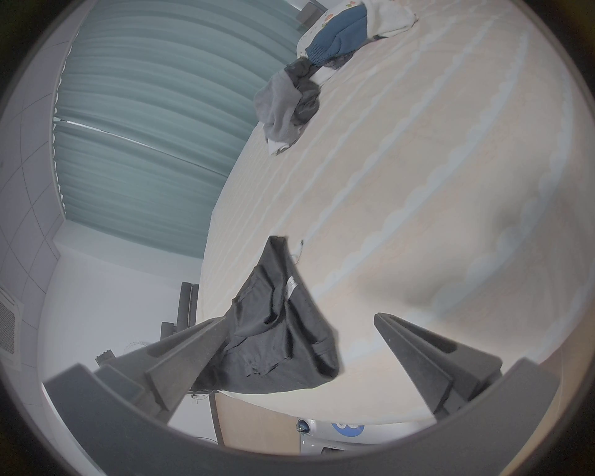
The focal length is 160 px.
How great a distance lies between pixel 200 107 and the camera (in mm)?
1011

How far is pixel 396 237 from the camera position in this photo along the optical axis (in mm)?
125

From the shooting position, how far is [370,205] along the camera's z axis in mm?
154

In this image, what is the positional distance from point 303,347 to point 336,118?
1.121 ft

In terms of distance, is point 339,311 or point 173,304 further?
point 173,304

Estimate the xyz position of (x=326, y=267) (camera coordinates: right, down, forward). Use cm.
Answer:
(3.3, 3.5, 18.3)

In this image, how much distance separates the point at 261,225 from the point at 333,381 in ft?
1.044

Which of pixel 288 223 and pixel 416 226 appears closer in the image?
pixel 416 226

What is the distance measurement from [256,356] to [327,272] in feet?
0.609

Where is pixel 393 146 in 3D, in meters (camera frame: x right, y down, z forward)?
(0.104, -0.099, 0.144)

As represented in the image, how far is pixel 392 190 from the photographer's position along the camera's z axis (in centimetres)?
13.8

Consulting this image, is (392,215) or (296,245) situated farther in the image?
(296,245)

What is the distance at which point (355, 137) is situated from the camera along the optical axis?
192 mm

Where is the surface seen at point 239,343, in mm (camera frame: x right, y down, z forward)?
(-116, 212, 280)

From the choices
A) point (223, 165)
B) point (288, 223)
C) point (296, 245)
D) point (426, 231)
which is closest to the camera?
point (426, 231)

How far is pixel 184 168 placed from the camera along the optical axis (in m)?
1.366

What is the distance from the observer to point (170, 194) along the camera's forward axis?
4.962ft

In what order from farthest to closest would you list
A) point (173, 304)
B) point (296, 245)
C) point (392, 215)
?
point (173, 304) > point (296, 245) > point (392, 215)

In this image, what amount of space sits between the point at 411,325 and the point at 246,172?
767 mm

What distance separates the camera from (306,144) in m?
0.298

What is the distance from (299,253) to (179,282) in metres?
2.634

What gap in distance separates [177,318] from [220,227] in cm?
187.7

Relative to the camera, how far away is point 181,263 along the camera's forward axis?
2.217 meters
